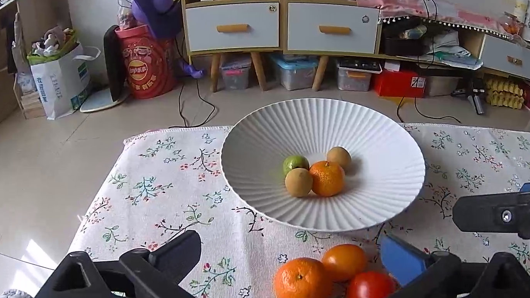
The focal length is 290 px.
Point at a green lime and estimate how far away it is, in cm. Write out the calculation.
Location: (295, 164)
Opposite edges: (282, 167), (307, 159)
Size in the image = sqrt((307 - 282)^2 + (167 - 159)^2) = 26 px
True size: about 2.5 cm
Distance from the camera = focal length * true size / size in the image = 290 * 2.5 / 26 = 27.9 cm
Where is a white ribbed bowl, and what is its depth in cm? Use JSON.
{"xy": [377, 181], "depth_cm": 28.4}
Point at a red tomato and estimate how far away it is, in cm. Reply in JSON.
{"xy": [370, 291], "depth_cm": 18.5}
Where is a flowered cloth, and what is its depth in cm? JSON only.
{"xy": [164, 183], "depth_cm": 30.6}
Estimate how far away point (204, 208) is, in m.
0.279
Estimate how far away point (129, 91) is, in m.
1.169
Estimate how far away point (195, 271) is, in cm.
22.4
